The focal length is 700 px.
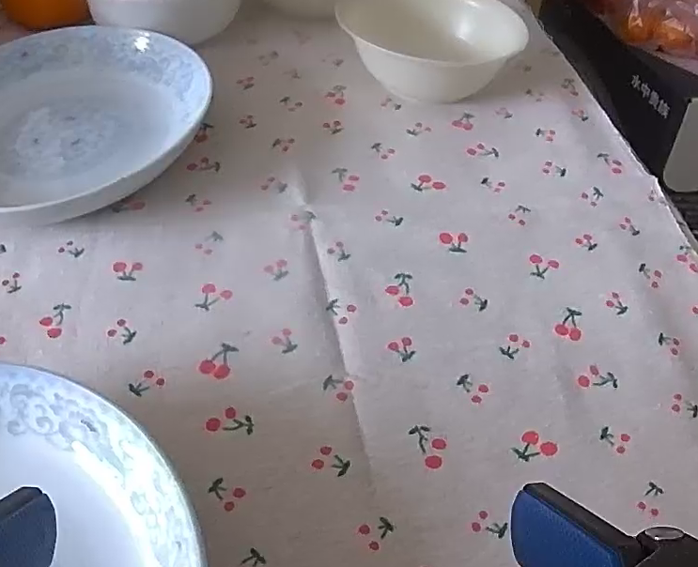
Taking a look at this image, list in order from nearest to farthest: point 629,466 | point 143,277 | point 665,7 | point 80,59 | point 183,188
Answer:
point 629,466
point 143,277
point 183,188
point 80,59
point 665,7

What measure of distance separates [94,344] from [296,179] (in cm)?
13.3

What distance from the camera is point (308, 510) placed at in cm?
23.2

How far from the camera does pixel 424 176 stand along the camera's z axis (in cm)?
36.0

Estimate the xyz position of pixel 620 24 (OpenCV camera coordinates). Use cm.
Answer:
(29.0, -27.4, 66.7)

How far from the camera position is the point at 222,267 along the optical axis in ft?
1.007

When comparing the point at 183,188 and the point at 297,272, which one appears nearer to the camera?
the point at 297,272

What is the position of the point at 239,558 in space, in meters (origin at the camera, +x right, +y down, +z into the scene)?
(-0.035, 0.091, 0.217)

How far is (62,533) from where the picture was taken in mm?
210

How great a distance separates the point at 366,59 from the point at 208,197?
0.129m

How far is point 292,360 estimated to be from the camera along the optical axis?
275 millimetres

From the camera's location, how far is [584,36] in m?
0.749

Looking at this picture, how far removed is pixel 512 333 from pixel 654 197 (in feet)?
0.436

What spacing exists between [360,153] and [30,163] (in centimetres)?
17.6

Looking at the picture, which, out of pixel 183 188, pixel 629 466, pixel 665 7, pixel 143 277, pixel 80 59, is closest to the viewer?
pixel 629 466

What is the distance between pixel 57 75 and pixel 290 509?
0.310 m

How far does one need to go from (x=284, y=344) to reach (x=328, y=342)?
1.8 centimetres

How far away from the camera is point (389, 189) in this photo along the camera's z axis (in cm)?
35.0

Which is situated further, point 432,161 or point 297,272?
point 432,161

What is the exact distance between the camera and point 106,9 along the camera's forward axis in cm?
39.0

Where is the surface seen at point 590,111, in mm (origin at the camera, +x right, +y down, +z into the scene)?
(150, -107, 408)

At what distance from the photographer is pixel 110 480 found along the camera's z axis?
0.221 meters
